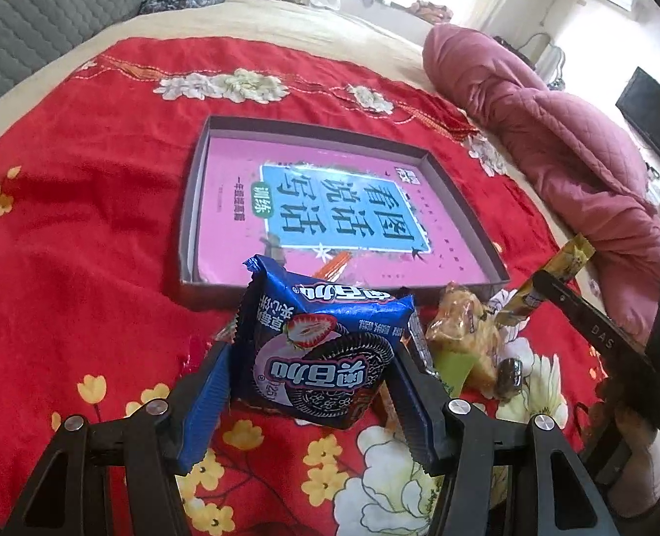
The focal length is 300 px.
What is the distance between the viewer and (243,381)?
10.1 cm

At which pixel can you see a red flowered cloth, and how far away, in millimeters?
(71, 252), 169 millimeters

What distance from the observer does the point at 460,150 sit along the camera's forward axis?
0.512 m

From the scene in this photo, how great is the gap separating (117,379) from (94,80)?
46.1 centimetres

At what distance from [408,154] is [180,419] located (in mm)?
415

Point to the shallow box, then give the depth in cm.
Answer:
[192, 206], 22.2 cm

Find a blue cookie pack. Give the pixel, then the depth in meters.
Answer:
(317, 350), 0.096 meters

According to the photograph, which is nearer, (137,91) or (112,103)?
(112,103)

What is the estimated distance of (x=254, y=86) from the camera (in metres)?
0.407

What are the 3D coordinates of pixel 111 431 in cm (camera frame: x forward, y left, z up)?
(5.8, 5.9, -4.5)

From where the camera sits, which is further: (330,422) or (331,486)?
(331,486)

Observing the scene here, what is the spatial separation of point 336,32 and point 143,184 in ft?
3.443

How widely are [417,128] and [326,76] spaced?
0.203 metres

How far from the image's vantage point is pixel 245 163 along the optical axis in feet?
0.974

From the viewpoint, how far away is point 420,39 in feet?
7.505

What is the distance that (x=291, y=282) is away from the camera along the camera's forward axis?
0.100 meters

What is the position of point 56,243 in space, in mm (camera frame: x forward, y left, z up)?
(172, 222, 21)

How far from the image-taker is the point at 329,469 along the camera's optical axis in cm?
15.2

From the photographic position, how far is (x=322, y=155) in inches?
13.82

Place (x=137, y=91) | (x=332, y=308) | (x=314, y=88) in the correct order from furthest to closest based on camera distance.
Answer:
(x=314, y=88)
(x=137, y=91)
(x=332, y=308)
